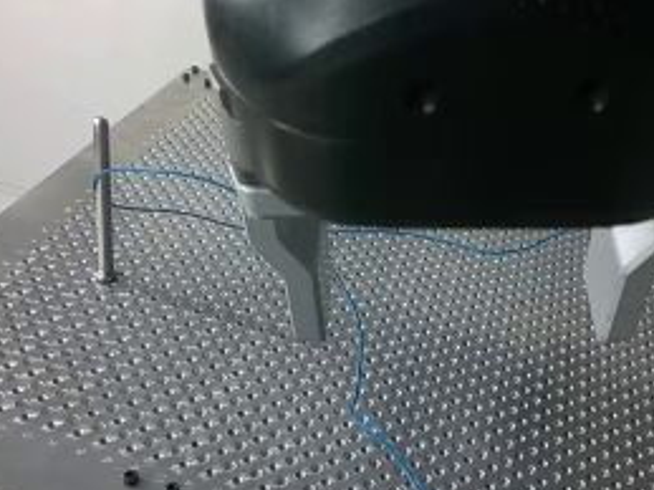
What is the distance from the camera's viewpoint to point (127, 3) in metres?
1.602

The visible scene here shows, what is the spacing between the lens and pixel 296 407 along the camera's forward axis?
0.614 meters

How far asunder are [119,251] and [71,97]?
113.1 centimetres

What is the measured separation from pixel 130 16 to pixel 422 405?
1240 mm

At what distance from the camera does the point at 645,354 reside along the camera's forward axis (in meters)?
0.731

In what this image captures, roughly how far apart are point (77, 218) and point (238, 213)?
0.158 m

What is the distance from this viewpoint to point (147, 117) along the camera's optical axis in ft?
3.214

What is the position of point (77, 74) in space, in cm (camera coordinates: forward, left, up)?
(173.6, 53.1, 36.3)

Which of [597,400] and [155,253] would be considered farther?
[155,253]

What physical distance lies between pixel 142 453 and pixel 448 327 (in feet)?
1.002

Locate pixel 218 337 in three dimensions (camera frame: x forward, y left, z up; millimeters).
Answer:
(671, 93, -80)

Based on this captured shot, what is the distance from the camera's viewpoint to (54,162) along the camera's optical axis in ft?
6.187

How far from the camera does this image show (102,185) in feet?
2.158

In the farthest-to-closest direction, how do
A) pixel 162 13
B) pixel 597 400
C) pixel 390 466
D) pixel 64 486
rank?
pixel 162 13 > pixel 597 400 > pixel 390 466 > pixel 64 486

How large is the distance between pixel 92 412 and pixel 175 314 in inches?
5.04

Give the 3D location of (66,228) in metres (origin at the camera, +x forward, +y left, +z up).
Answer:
(0.769, 0.248, 0.015)

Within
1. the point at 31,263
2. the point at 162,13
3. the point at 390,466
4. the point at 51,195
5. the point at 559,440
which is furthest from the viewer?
the point at 162,13

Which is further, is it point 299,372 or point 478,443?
point 299,372

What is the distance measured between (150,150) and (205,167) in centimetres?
6.8

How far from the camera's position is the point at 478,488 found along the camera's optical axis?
0.570m

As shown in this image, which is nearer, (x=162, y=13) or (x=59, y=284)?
(x=59, y=284)

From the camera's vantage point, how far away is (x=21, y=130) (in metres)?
1.860

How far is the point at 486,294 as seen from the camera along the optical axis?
2.549 ft
